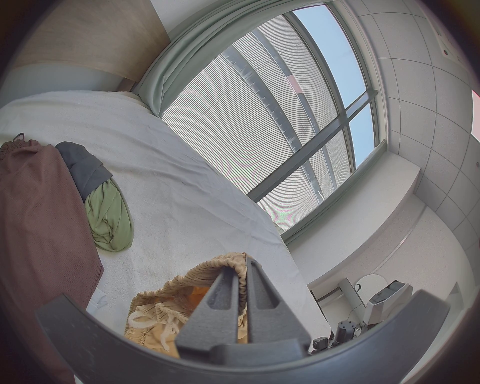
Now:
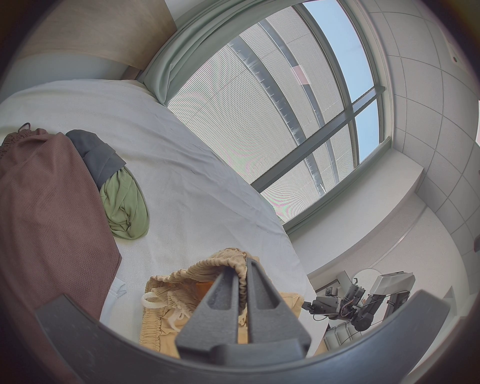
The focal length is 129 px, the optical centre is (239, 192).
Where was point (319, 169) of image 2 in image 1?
[317, 177]
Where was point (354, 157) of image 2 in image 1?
[350, 163]
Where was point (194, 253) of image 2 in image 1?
[180, 267]
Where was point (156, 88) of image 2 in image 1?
[150, 100]
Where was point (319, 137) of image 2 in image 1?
[314, 144]
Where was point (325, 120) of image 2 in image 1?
[320, 127]
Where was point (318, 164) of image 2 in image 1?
[315, 172]
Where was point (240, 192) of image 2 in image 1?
[234, 202]
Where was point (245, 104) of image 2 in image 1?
[239, 115]
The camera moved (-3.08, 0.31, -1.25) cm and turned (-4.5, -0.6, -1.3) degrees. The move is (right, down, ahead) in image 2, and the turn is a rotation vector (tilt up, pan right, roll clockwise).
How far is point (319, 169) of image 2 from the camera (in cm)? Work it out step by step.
Same point in image 1: (317, 177)
Lens distortion: too large to triangulate
Depth by eye ≈ 161.2 cm
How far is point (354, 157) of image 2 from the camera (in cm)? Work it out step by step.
Same point in image 1: (350, 163)
Lens distortion: too large to triangulate
Depth by eye ≈ 168.6 cm
